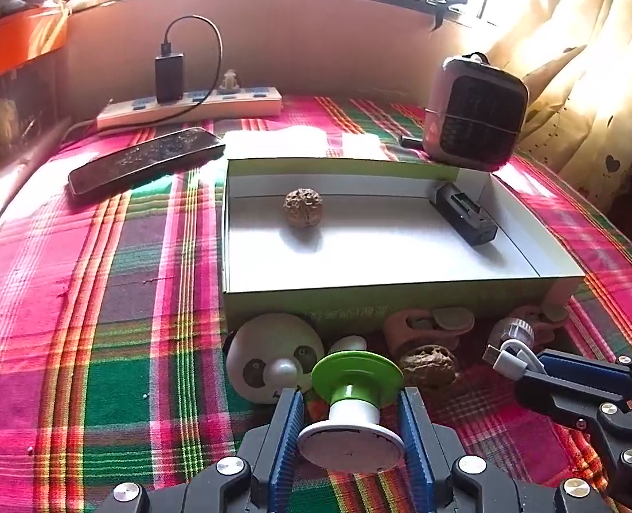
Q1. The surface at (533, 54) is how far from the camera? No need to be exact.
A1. 52 cm

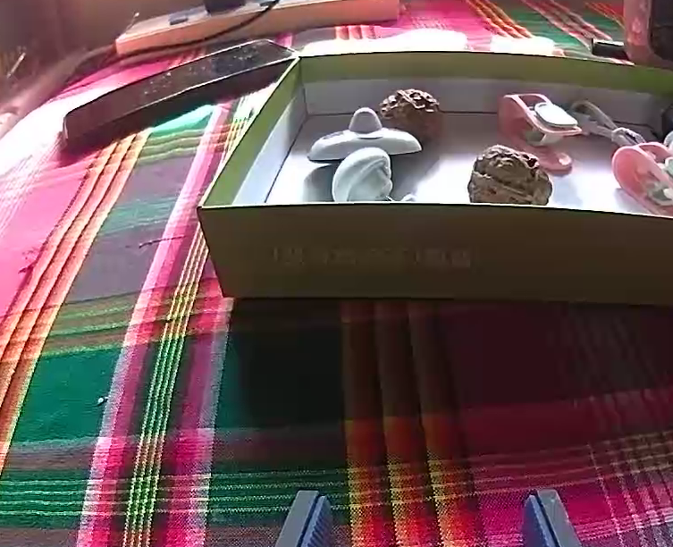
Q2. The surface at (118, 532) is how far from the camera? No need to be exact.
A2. 13 cm

